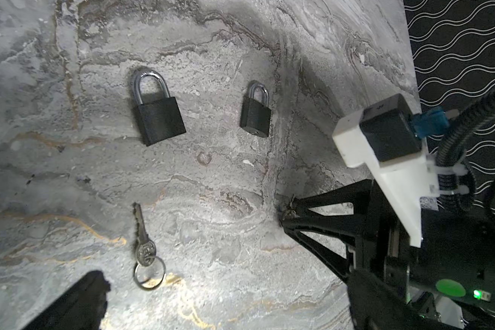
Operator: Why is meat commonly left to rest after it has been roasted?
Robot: Resting allows the juices to redistribute, so that less liquid is lost when the meat is carved.
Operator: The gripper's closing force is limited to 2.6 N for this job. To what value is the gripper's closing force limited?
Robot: 2.6 N
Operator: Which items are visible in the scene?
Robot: Two padlocks, a key on a ring, robot grippers, and a marbled surface
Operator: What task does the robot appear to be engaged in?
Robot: Handling padlocks and a key
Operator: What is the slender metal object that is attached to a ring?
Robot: It is a key on a key ring.
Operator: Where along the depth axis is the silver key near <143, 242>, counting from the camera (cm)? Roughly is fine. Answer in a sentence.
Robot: The silver key near <143, 242> sits about 17 centimetres away.
